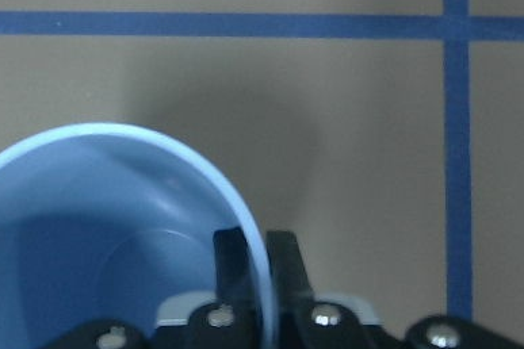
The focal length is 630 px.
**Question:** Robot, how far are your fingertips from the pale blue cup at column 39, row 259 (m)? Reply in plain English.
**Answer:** Around 0.068 m, I'd say.

